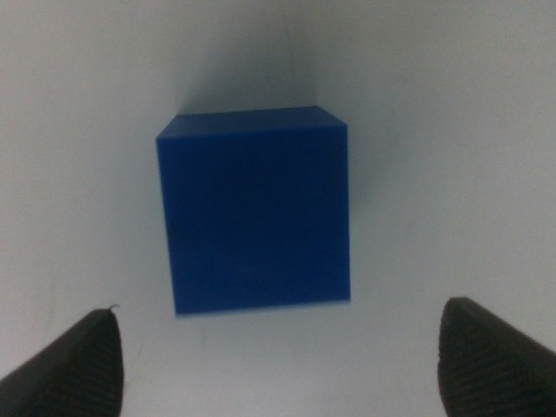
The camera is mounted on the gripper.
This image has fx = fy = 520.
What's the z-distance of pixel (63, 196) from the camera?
7.1 inches.
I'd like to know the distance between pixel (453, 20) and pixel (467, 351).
4.5 inches.
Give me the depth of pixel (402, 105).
7.0 inches.
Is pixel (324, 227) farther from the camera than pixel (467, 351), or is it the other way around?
Pixel (324, 227).
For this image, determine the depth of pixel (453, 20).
6.8 inches.
